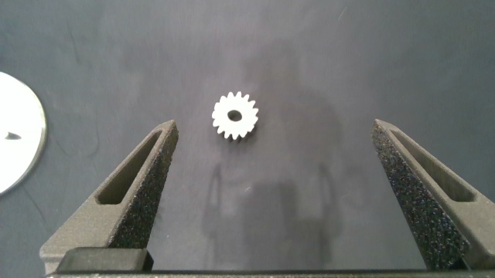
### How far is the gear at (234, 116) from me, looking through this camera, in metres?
0.251 metres

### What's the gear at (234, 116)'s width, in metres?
0.042 metres

